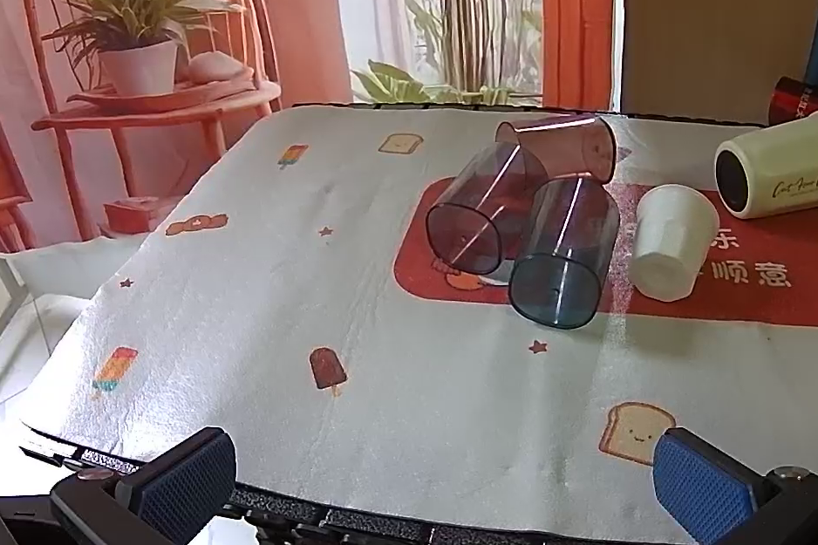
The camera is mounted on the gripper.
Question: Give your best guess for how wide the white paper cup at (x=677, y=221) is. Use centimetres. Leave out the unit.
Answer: 5.4

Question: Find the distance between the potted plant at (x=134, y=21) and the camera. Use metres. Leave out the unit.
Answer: 0.824

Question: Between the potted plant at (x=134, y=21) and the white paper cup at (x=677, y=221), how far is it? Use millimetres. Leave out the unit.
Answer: 803

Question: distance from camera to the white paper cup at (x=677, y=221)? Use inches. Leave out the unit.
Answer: 16.9

